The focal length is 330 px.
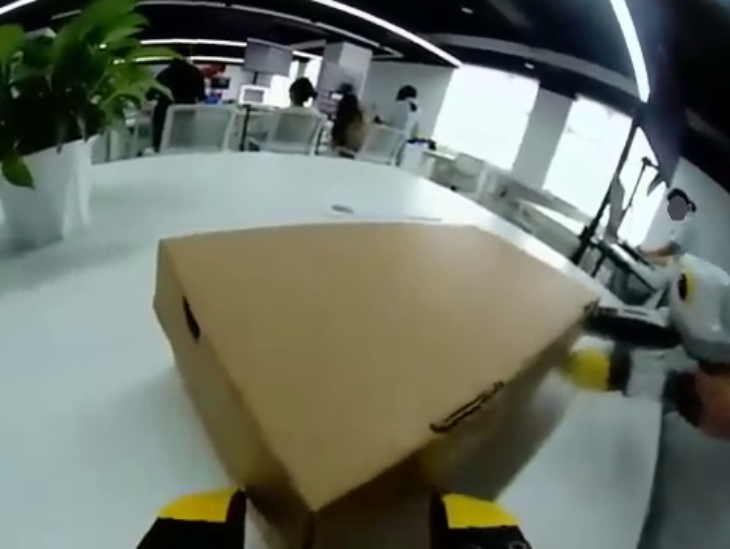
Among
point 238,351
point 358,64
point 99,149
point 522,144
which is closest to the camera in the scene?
point 238,351

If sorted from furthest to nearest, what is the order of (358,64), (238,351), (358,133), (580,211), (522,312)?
(358,64) → (580,211) → (358,133) → (522,312) → (238,351)

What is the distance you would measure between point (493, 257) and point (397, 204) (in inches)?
20.57

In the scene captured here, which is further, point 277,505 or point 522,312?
point 522,312

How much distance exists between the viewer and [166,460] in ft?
0.434

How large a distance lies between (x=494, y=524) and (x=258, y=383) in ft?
0.266

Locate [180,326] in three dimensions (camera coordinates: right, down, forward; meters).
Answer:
(-0.074, 0.018, 0.116)

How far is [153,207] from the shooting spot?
430mm

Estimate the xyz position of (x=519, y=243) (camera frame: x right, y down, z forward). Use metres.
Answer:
(0.399, -0.094, 0.788)

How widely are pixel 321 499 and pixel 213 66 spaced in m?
7.269

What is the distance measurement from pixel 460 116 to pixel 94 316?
235.22 inches

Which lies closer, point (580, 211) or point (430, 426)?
point (430, 426)

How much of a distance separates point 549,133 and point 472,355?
18.225 ft

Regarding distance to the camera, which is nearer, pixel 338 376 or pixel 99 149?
pixel 338 376

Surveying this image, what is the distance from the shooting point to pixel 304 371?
9.3cm

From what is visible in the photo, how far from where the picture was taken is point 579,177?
4.101 m

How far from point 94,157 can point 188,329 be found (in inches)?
121.55

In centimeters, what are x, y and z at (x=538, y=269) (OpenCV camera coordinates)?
(13.8, -0.9, 23.8)

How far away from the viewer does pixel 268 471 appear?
0.072 meters

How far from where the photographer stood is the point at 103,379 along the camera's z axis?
161 millimetres

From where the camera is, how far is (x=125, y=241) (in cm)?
32.2

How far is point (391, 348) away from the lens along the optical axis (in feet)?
0.365

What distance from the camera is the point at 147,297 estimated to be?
9.65 inches
